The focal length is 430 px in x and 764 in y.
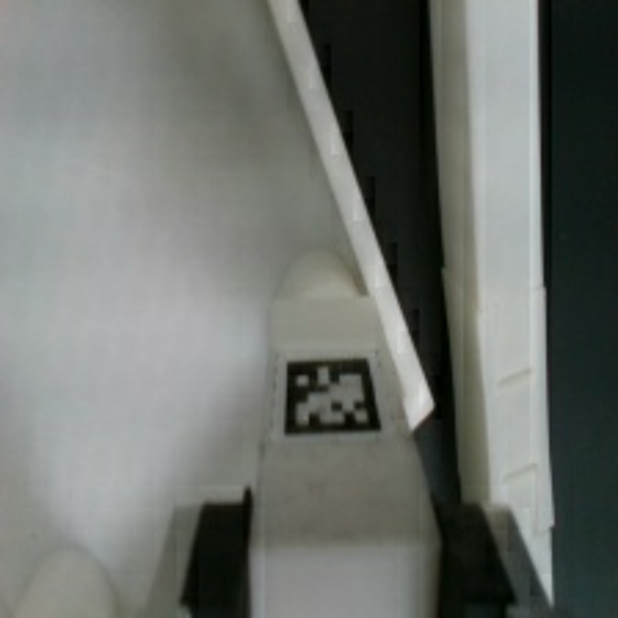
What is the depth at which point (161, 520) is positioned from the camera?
0.554 ft

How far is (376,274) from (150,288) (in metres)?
0.079

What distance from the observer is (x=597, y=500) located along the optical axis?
7.23 inches

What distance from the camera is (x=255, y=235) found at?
0.500ft

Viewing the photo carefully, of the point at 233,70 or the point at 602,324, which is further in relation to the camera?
the point at 602,324

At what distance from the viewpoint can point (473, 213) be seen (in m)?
0.128

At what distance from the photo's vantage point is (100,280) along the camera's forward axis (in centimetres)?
15.1

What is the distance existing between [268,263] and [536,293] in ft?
0.284

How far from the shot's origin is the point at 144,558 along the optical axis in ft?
0.563

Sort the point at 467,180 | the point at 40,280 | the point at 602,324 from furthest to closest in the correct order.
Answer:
1. the point at 602,324
2. the point at 40,280
3. the point at 467,180

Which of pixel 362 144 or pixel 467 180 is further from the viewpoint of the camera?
pixel 362 144

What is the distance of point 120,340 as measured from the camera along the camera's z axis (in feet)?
0.509

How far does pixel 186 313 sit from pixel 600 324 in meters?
0.158

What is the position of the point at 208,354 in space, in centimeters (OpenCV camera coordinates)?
(-3.8, 1.0, 15.9)

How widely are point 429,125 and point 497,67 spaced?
0.109 ft

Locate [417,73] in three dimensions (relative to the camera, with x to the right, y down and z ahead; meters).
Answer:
(0.036, -0.044, 0.149)

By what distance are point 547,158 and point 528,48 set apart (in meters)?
0.046

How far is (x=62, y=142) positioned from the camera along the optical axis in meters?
0.142

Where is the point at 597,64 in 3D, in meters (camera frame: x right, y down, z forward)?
(0.100, -0.047, 0.153)

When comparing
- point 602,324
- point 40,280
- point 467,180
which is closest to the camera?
point 467,180

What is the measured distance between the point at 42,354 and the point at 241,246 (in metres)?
0.073

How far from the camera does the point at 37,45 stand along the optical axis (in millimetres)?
136

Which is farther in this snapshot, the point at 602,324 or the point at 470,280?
the point at 602,324
